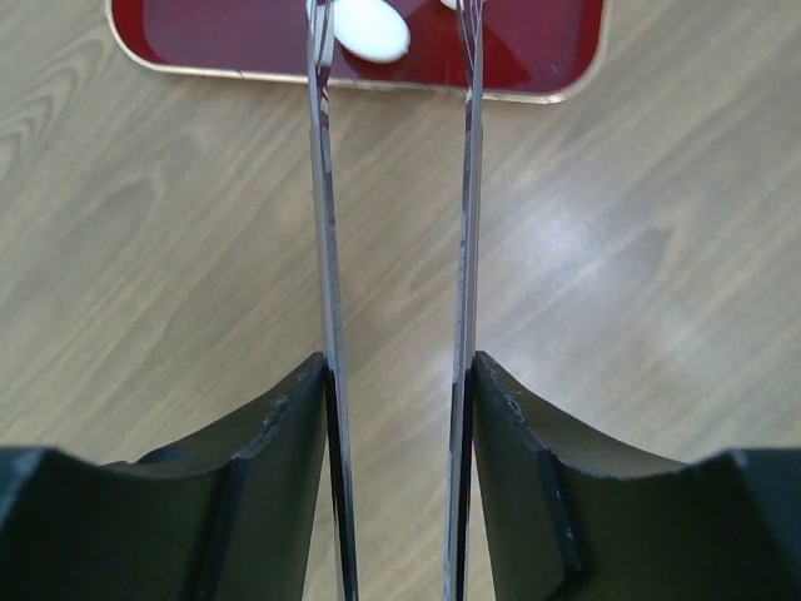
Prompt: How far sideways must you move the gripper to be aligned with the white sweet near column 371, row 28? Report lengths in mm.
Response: 13 mm to the left

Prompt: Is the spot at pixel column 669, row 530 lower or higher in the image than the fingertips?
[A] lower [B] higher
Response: A

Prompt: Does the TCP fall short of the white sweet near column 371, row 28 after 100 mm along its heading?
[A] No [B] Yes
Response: B

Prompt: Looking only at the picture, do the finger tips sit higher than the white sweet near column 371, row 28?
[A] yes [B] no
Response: B

